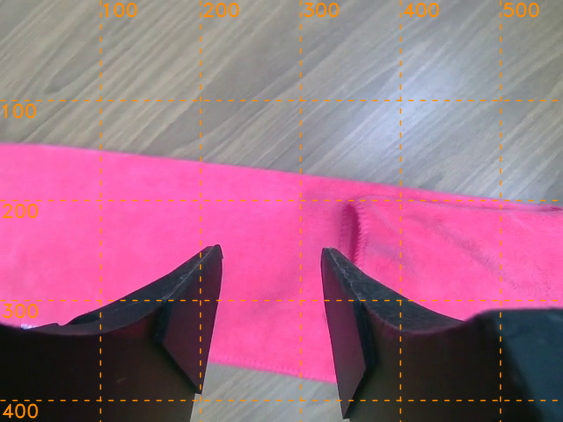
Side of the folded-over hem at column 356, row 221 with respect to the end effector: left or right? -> Right.
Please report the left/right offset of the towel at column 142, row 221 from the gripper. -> 10.3 cm left.
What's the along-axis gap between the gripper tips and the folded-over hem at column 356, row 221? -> 7.1 cm.
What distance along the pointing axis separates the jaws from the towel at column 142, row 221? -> 8.2 cm.
